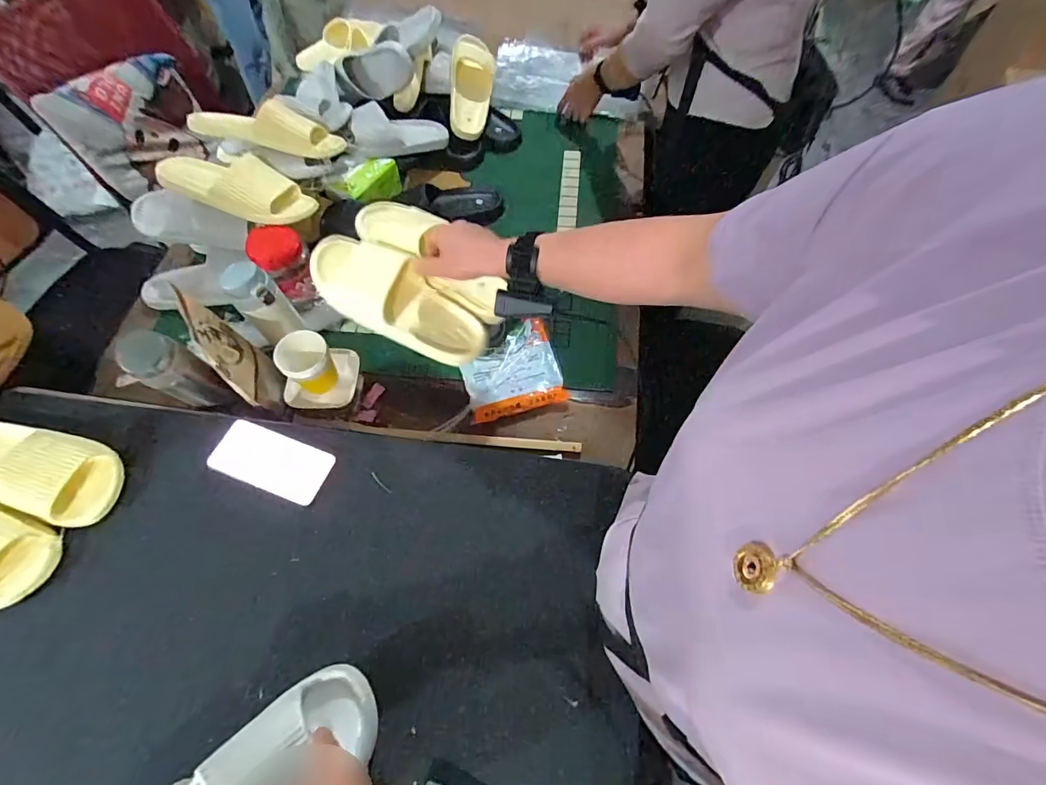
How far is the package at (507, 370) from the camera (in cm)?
80.8
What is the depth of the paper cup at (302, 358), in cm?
69.3
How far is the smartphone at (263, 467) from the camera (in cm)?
61.5
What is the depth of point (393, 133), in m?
0.928
